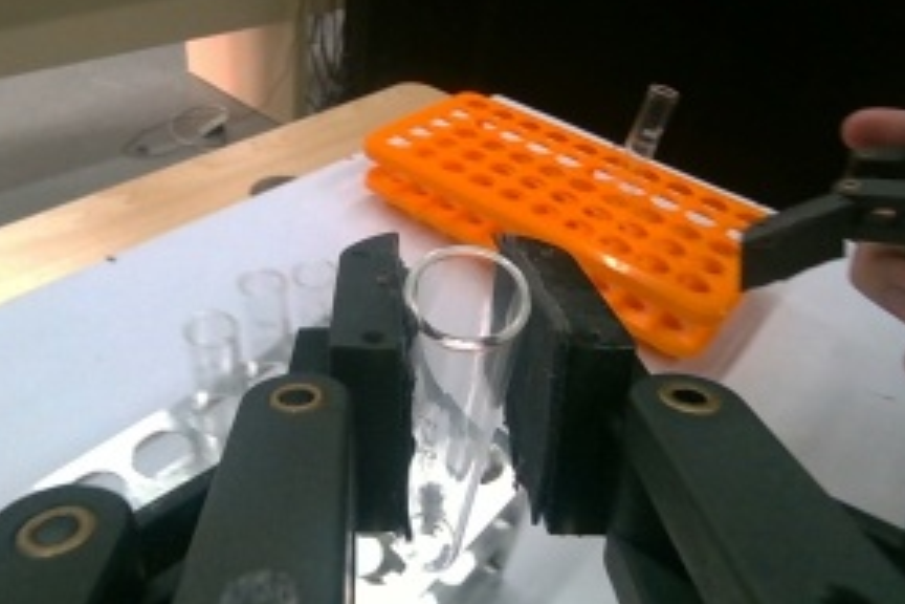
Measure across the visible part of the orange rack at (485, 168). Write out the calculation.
Real size ≈ 23.8 cm
Opposite edges: (373, 134), (737, 290)
Size in the image = √((737 - 373)² + (290 - 134)²) = 396 px
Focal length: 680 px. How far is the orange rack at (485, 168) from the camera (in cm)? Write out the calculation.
Distance = focal length · real size / size in the image = 680 · 23.8 / 396 = 40.9 cm
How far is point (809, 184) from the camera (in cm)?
100.9
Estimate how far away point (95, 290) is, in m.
0.379
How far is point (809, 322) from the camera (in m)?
0.409
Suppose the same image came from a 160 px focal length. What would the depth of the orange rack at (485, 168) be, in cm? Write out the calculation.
Distance = focal length · real size / size in the image = 160 · 23.8 / 396 = 9.6 cm
